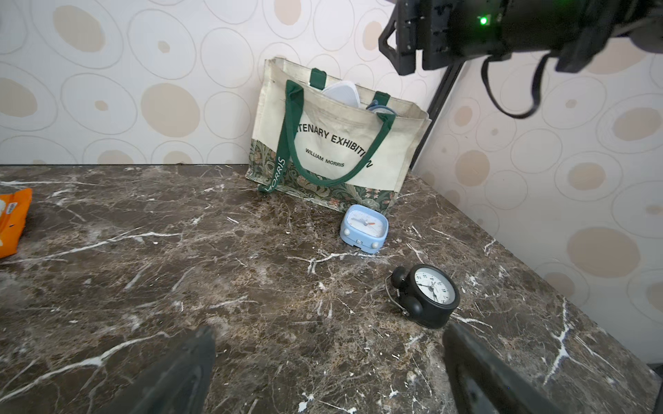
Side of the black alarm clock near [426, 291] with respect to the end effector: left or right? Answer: right
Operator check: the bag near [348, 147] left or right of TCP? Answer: right
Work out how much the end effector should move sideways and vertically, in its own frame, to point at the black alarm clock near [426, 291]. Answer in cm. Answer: 15.5 to the right / 18.8 down
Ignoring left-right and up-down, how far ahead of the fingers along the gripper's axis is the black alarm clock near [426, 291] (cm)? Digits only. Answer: 20.8
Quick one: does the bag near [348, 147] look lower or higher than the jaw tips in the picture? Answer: higher
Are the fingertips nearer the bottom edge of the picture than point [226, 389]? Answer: no
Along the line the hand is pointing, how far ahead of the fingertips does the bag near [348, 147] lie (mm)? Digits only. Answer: 352
